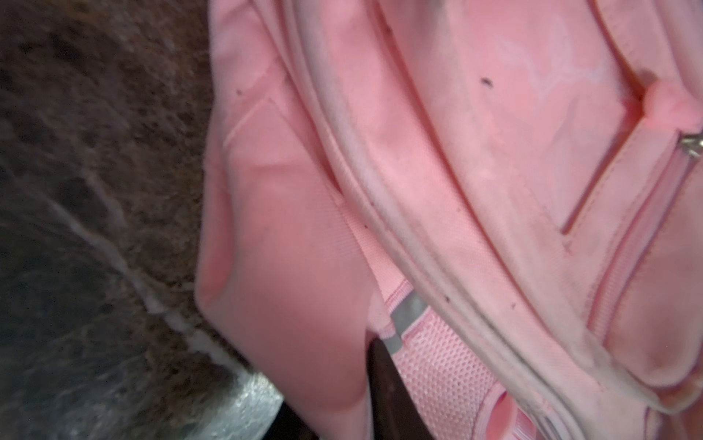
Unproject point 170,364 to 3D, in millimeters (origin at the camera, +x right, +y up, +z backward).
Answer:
(-59, -48, -84)

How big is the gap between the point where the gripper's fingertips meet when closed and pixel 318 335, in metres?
0.020

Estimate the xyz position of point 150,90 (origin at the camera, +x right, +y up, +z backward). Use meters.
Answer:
(-0.061, 0.036, -0.078)

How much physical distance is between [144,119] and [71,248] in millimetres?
41

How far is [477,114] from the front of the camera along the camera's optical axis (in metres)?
0.066

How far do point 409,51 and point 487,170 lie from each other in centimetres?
3.6

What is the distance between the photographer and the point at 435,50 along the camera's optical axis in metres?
0.062

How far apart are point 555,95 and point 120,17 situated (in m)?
0.133

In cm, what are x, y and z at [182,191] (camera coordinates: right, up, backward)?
(-5.4, 0.7, -8.3)

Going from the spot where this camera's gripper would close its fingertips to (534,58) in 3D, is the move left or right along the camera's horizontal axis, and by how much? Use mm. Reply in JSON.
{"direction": "right", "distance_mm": 55}

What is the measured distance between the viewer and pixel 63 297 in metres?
0.071

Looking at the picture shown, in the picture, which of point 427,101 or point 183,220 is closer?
point 427,101

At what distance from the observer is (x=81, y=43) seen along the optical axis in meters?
0.070

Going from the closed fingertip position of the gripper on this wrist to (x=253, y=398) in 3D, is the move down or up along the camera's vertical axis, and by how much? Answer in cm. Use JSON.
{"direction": "down", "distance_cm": 1.8}

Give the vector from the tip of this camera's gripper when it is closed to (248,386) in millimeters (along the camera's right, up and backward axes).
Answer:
(-37, -13, -3)

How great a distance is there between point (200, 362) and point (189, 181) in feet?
0.197

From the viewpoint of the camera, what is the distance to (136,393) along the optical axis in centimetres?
8.0

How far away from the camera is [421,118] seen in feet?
0.213

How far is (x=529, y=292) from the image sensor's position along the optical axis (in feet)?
0.254

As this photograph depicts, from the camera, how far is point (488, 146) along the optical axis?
0.067 m

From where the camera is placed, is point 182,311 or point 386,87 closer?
point 386,87

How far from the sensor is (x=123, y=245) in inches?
3.02

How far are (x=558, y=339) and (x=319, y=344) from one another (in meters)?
0.077

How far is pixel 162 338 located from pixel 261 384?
0.041 m
